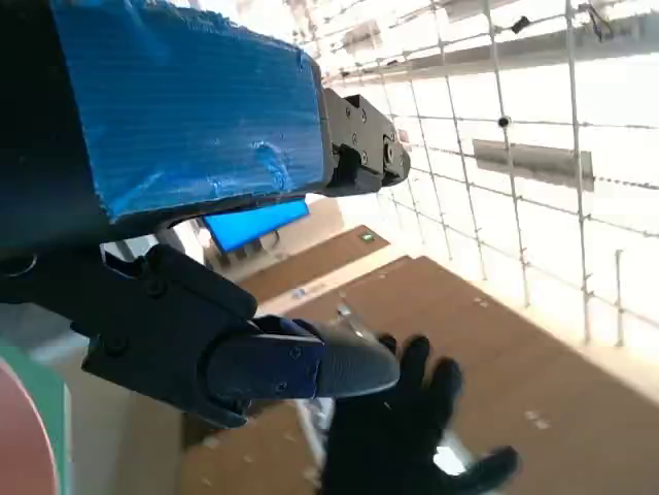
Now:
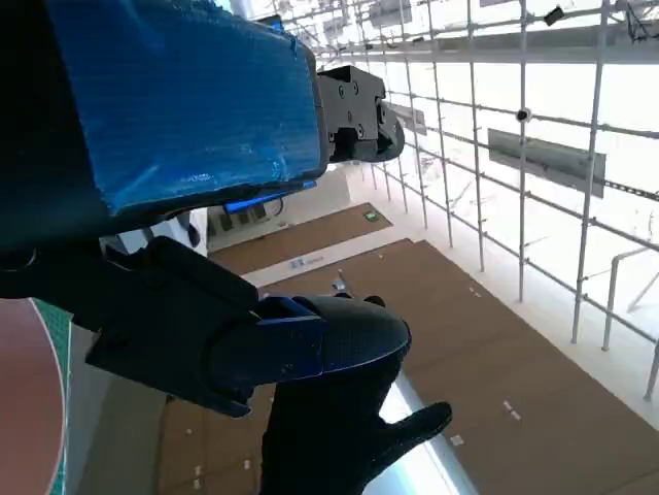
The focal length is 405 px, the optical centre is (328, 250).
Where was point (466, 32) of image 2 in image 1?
[439, 50]
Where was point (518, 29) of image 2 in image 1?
[488, 41]
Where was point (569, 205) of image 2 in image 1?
[563, 204]
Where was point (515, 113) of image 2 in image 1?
[496, 121]
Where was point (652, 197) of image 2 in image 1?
[643, 186]
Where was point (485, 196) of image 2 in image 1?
[478, 205]
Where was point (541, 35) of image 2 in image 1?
[510, 45]
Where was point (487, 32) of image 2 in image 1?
[458, 47]
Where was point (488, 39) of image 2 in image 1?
[460, 54]
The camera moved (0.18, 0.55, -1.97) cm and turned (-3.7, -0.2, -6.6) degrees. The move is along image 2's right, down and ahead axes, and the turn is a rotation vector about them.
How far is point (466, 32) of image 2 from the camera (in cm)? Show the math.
Same point in image 1: (439, 50)
Lens distortion: small
With the camera's turn undone = (439, 50) rotated by (3.7, 0.2, 6.6) degrees = (469, 31)
Disparity in x = 469 - 466 = 3 px, too small to triangulate
Estimated depth ~ 309.0 cm
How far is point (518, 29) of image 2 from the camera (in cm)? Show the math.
Same point in image 1: (488, 41)
Lens distortion: small
With the camera's turn undone = (488, 41) rotated by (3.7, 0.2, 6.6) degrees = (521, 27)
Disparity in x = 521 - 518 = 3 px, too small to triangulate
Estimated depth ~ 261.4 cm
